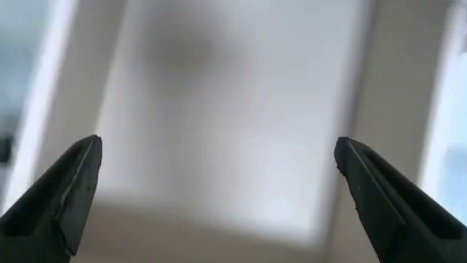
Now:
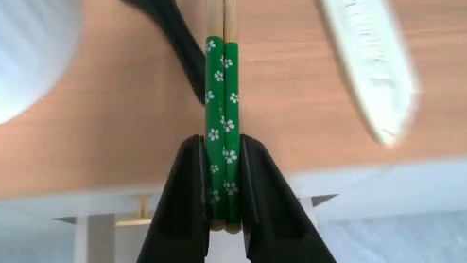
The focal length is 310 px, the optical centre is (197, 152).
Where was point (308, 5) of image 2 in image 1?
out of view
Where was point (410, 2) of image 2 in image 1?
out of view
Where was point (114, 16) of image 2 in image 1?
out of view
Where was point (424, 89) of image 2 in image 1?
out of view
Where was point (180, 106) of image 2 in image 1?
out of view
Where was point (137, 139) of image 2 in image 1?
out of view
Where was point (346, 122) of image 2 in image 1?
out of view
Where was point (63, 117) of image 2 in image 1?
out of view
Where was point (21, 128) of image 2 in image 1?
out of view
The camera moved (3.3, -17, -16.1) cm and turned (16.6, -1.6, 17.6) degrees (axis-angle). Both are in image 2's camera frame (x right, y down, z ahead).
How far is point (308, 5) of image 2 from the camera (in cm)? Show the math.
Match in image 1: out of view, so can't triangulate
Depth by eye ≈ 24.3 cm
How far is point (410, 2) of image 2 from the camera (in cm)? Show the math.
Match in image 1: out of view, so can't triangulate
Depth by eye ≈ 24.7 cm
